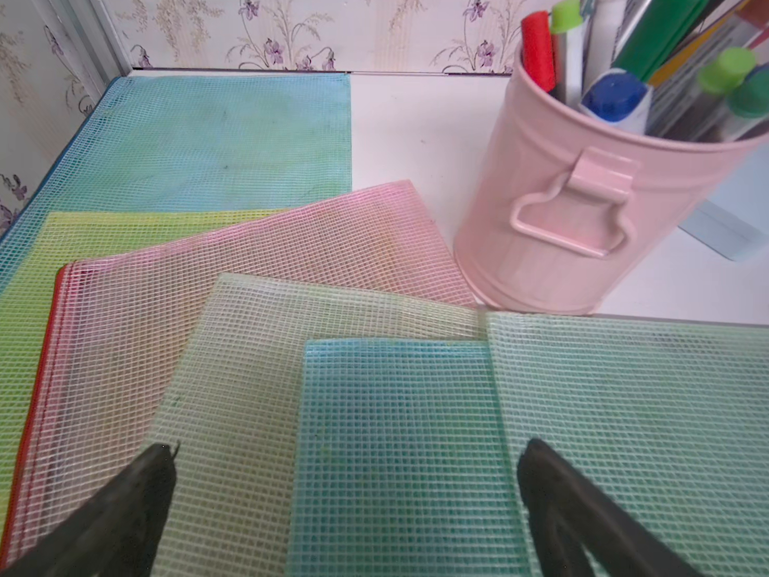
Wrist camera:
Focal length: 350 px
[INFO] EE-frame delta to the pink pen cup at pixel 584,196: right: 0.088 m, then up: 0.049 m, then forward: 0.065 m
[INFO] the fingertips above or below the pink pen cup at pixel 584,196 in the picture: below
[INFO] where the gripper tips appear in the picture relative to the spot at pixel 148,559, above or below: above
